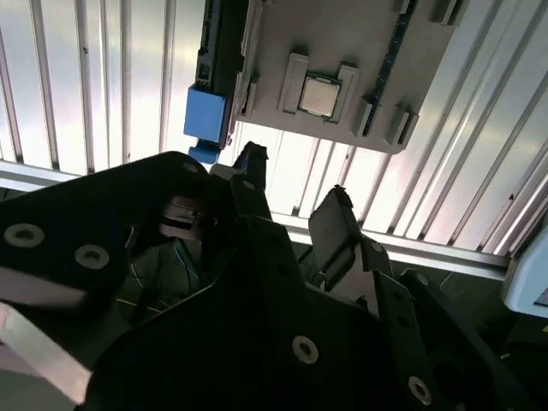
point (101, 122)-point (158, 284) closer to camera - Point (101, 122).
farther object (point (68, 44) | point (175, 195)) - Point (68, 44).
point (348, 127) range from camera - 341 millimetres.
